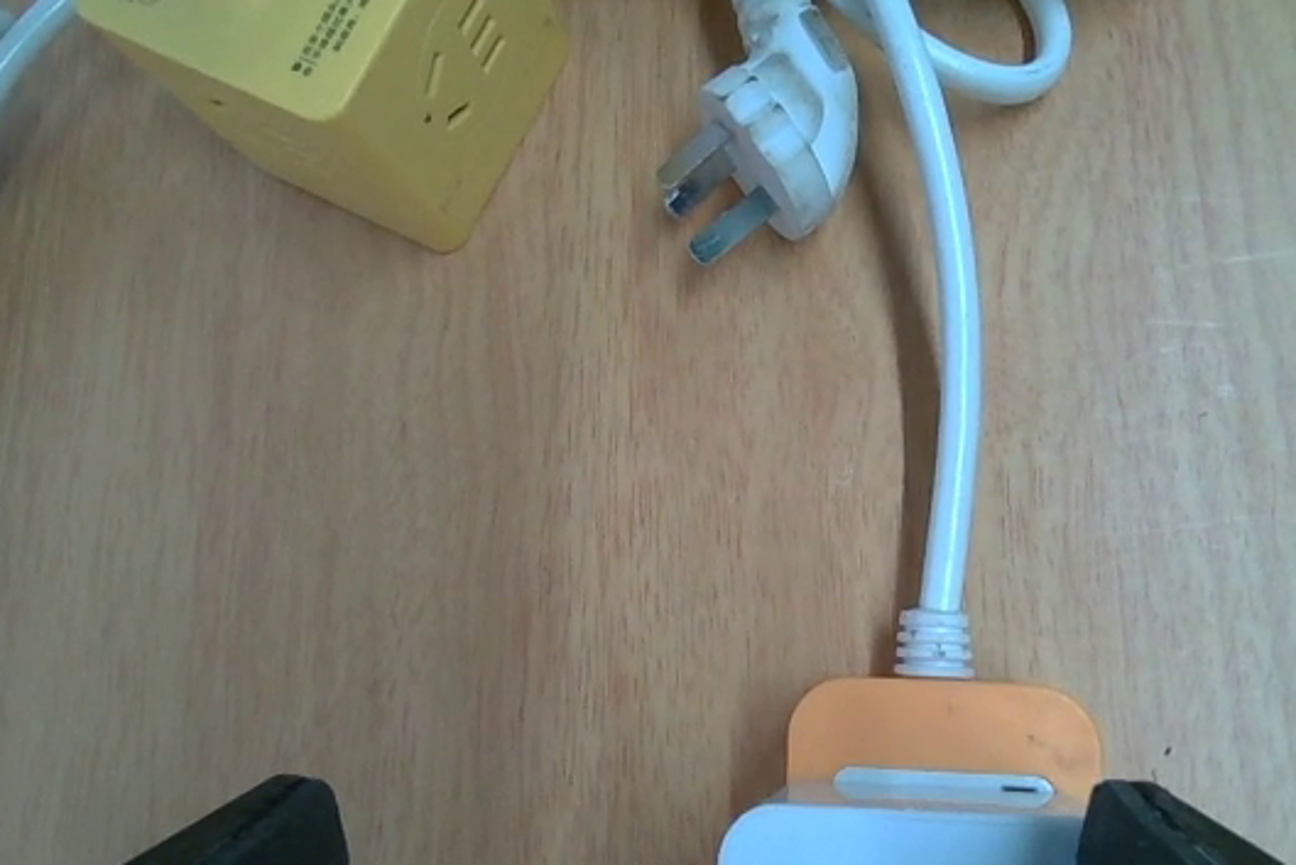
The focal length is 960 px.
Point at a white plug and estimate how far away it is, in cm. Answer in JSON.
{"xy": [777, 113], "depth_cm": 17.4}
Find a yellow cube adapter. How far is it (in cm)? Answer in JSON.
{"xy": [371, 52], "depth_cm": 16.1}
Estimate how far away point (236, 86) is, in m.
0.163
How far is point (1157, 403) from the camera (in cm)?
18.3
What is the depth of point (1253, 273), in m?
0.184
